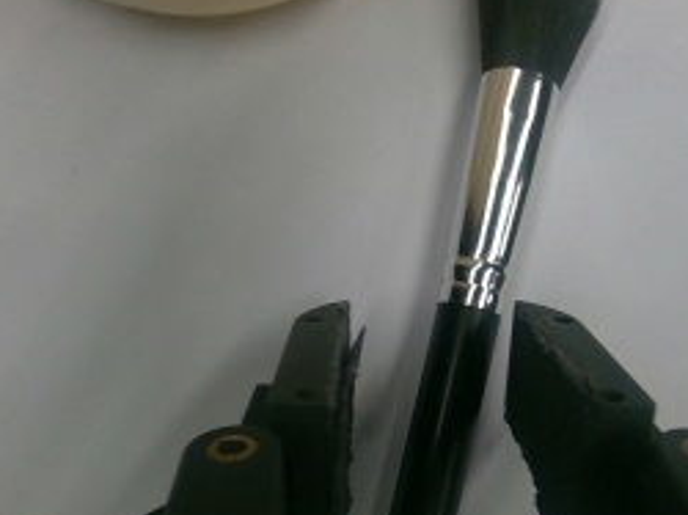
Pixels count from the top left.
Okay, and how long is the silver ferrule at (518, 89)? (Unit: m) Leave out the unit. 0.040
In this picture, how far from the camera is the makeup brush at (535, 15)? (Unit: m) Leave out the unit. 0.098
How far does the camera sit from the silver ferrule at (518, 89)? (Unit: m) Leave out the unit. 0.099
